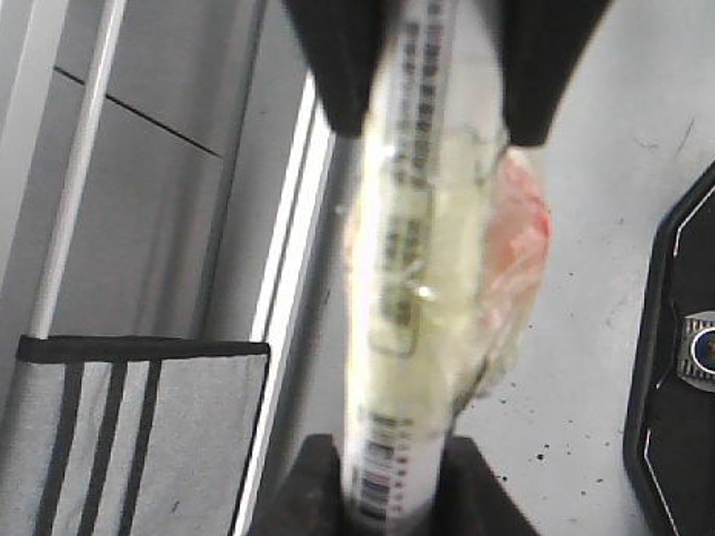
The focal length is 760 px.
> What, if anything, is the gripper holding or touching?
The gripper is holding a plastic package with dark printing on it.
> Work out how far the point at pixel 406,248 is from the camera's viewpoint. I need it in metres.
It's about 0.078 m away.
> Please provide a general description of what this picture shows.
A close view shows black gripper fingers around a blurry, pale yellow and white plastic package with printed text, above a grey surface with a striped grey fabric item at the left.
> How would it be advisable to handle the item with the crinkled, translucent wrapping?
Grip it gently to avoid tearing it.
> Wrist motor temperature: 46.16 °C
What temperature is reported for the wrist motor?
46.16 °C
